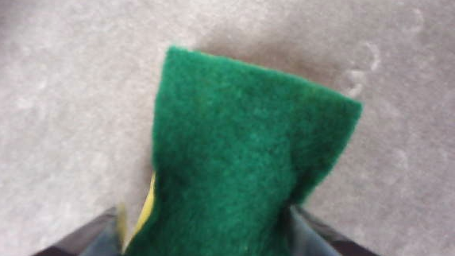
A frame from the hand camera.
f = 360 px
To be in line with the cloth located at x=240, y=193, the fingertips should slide 1 centimeter to the right.
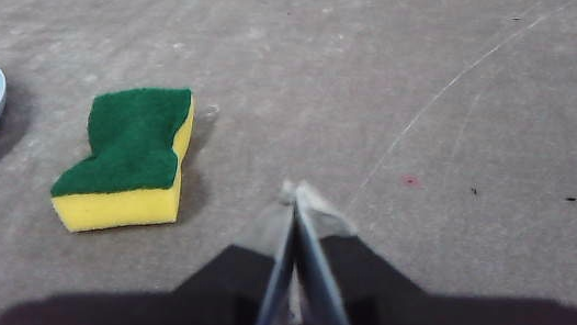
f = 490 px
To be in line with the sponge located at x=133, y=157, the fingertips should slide 9 centimeters to the left.
